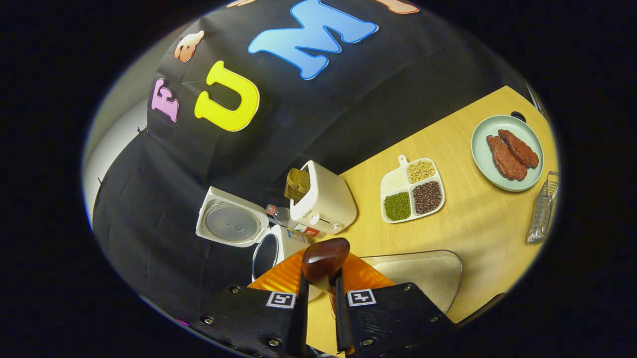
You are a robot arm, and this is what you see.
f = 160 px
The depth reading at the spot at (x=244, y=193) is 34.7in.
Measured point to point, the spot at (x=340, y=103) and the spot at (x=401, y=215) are 17.0in apart.
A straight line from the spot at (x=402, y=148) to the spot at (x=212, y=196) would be 22.8in long.
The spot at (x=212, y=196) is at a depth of 15.1in.
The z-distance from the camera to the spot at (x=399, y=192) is 14.2in.
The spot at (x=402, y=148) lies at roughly 17.2in from the camera.
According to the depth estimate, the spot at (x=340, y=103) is 18.9in from the camera.
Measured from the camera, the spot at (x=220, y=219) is 17.4in away.
